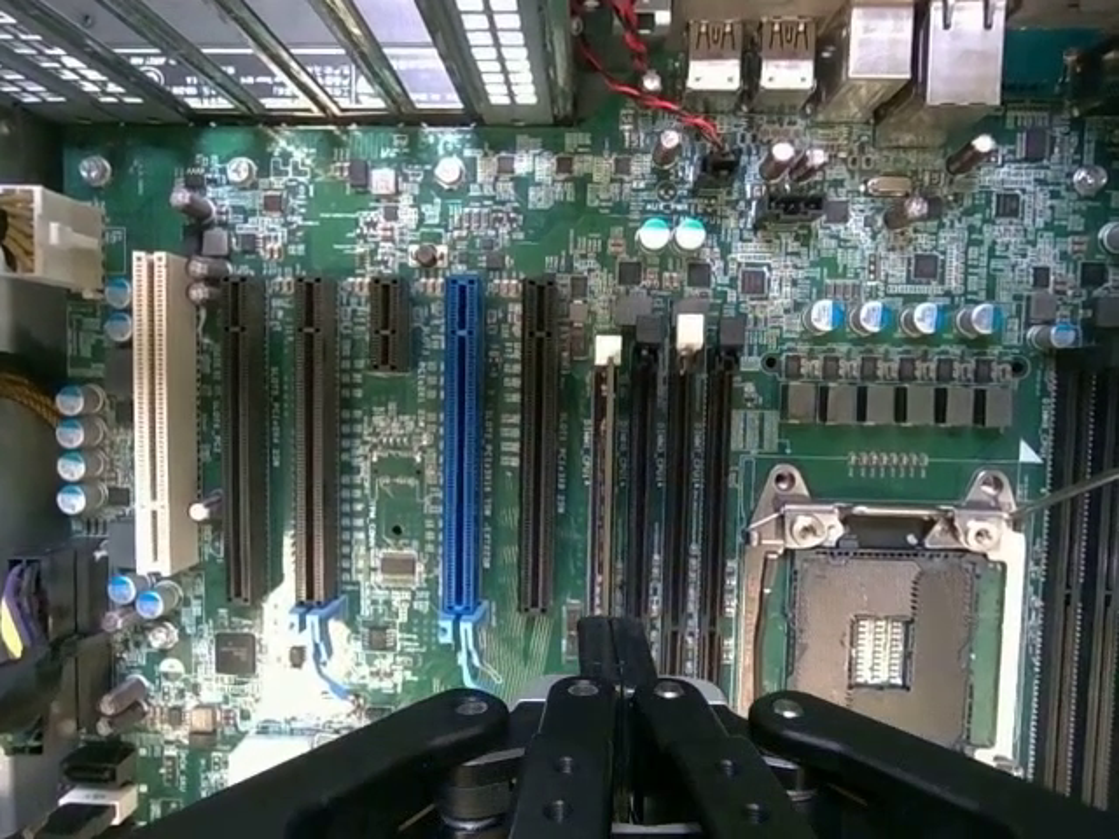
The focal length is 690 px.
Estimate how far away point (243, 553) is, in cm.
18.7
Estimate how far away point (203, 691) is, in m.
0.199
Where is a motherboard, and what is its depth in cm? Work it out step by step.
Pixel: (457, 392)
Edges: (83, 474), (1053, 434)
Size in the image = √((1053 − 83)² + (474 − 434)²) = 971 px
Physical size ≈ 26.7 cm
Distance from the camera = focal length × physical size / size in the image = 690 × 26.7 / 971 = 19.0 cm
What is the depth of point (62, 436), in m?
0.187
